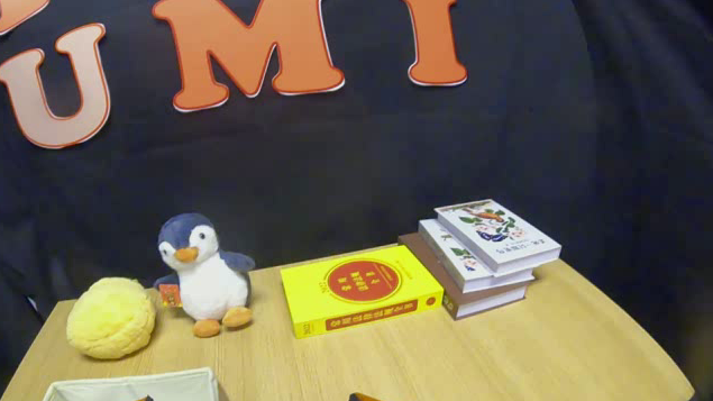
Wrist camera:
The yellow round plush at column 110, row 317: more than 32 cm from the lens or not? yes
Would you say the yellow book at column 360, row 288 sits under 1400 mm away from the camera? yes
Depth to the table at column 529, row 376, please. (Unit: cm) It's about 43.9 cm away.
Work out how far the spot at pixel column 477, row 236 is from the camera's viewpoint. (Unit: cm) It's roughly 66.6 cm from the lens.
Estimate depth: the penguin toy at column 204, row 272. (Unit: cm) Estimated at 54.9 cm.
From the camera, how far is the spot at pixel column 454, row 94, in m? Somewhere near 0.830 m.
